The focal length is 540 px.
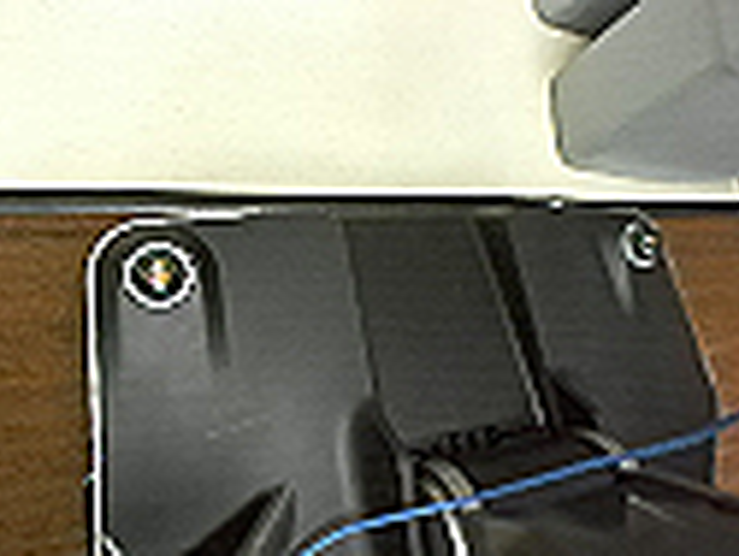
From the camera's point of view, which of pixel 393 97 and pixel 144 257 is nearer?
pixel 144 257

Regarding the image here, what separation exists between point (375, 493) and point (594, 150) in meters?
0.732

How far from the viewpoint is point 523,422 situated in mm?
547

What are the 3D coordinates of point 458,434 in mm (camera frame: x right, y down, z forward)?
(85, 151, 516)

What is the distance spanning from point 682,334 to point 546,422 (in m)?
0.230

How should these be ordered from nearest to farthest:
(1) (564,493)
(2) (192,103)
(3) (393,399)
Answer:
(1) (564,493) → (3) (393,399) → (2) (192,103)

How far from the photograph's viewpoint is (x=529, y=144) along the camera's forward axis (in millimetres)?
962

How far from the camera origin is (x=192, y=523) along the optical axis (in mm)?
412

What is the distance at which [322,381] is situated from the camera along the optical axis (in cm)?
46.8

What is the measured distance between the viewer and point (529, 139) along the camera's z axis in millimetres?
964

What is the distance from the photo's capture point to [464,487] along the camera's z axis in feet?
1.288

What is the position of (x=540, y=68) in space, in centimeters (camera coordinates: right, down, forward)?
(31.4, -38.6, 98.6)

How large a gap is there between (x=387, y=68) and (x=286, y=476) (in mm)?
706

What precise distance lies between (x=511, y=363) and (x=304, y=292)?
0.238 meters

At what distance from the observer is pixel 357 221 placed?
1.894 ft

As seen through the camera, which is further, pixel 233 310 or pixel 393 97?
pixel 393 97

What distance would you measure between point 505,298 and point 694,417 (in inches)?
10.19

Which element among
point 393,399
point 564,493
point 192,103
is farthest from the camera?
point 192,103

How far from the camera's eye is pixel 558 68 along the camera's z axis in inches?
38.88

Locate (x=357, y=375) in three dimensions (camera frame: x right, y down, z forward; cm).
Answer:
(-1.1, 8.7, 47.8)

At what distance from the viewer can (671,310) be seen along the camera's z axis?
640 millimetres

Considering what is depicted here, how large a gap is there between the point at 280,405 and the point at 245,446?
1.70 inches

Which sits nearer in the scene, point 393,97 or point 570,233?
point 570,233
